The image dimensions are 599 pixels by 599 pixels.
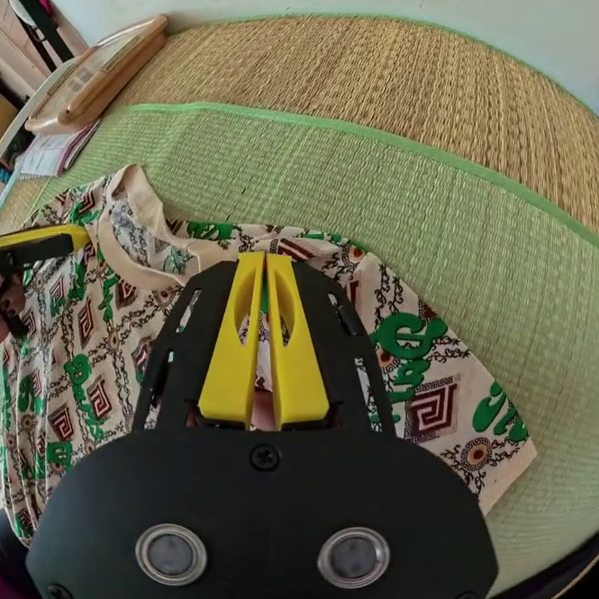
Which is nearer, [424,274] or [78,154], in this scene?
[424,274]

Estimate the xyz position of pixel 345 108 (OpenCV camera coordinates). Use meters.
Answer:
(0.052, -0.186, 0.204)

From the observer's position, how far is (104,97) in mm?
262

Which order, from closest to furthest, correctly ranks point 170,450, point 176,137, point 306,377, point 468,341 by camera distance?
point 170,450 → point 306,377 → point 468,341 → point 176,137

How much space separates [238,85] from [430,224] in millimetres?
275

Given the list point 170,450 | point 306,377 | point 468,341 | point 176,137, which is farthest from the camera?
point 176,137

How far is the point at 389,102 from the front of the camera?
7.79 inches

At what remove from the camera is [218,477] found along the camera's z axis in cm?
4.4

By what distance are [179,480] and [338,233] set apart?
0.583ft

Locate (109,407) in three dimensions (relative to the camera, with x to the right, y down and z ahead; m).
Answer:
(-0.184, 0.117, 0.198)

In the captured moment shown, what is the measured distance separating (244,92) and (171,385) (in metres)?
0.316

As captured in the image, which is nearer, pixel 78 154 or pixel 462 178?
pixel 462 178

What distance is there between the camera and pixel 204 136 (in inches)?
8.84

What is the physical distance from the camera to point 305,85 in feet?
0.712

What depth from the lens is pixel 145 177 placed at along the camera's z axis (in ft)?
0.735

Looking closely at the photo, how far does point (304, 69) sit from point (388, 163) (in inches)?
6.76

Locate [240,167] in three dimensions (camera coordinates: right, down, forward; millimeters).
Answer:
(-54, -124, 210)

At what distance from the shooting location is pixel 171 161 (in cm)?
22.5

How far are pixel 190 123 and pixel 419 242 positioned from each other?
277mm

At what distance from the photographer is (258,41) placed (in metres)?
0.244

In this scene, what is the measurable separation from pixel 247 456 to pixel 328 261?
149 millimetres

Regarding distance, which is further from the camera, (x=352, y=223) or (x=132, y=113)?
(x=132, y=113)

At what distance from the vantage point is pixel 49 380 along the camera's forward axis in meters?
0.211
